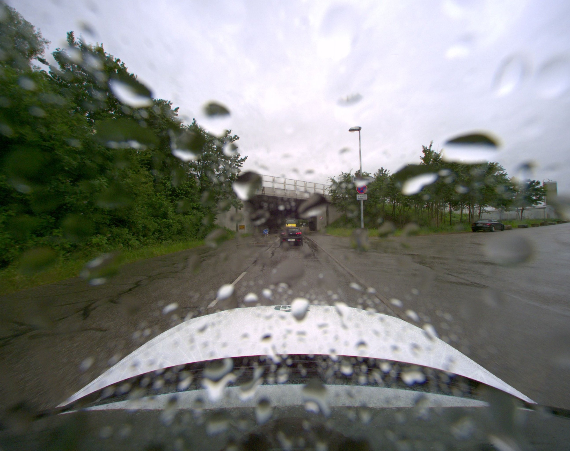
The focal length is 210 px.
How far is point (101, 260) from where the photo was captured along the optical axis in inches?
325

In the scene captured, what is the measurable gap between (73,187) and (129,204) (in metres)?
2.79

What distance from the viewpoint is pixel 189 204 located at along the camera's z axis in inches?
748

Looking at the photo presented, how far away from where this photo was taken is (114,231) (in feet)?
33.5

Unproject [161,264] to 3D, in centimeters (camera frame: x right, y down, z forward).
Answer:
(-543, 168, 911)

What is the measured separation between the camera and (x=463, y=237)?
55.1 ft

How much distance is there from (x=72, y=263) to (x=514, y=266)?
571 inches

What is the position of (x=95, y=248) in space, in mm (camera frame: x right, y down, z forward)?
(-7821, 985, 8641)

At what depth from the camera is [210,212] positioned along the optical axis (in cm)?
2216

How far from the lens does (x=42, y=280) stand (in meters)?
5.98

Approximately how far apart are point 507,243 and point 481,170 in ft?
73.1

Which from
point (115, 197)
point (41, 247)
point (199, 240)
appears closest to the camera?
point (41, 247)

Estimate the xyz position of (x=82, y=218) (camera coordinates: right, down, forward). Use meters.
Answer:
(-8.01, -0.23, 8.27)

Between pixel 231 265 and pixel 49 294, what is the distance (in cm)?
529

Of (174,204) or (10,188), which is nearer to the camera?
(10,188)

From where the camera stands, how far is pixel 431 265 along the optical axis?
24.6ft

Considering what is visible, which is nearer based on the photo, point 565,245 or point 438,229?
point 565,245

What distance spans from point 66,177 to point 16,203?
82.6 inches

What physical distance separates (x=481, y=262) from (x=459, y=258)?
0.86 meters

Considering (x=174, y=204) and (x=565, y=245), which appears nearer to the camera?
(x=565, y=245)

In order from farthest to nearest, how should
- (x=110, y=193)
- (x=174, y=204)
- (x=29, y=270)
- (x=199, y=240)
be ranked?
(x=199, y=240), (x=174, y=204), (x=110, y=193), (x=29, y=270)

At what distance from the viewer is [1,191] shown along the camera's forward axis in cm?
659

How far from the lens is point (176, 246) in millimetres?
14204
